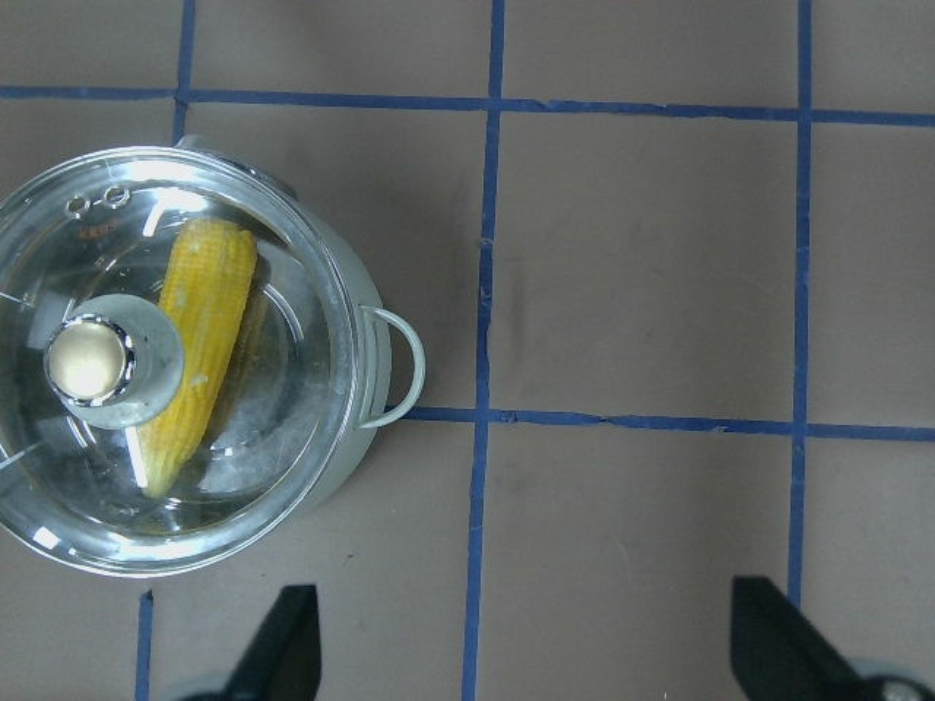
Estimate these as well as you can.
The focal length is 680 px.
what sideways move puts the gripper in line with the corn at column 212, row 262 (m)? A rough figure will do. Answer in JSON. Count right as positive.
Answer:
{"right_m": -0.17}
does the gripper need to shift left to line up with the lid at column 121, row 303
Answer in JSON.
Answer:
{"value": true}
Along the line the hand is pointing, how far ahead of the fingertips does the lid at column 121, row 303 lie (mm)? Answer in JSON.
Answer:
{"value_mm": 194}
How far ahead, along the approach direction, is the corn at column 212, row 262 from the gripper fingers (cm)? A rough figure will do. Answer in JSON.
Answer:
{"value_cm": 27}
